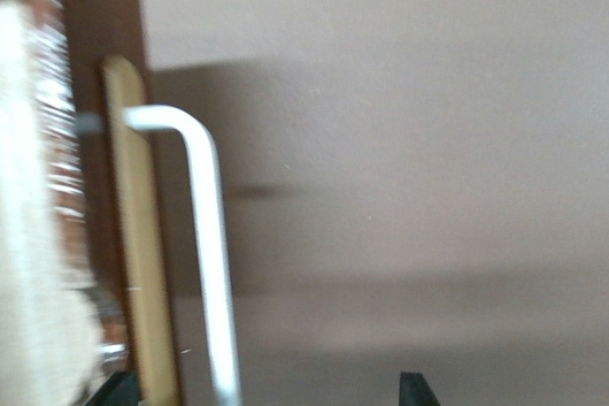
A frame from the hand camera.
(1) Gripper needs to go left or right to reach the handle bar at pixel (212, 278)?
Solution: left
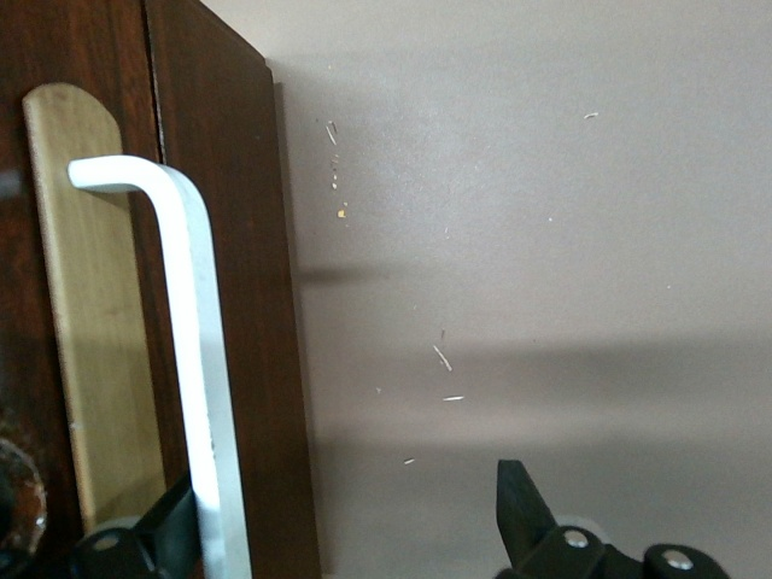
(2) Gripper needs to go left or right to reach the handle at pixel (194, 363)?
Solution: left
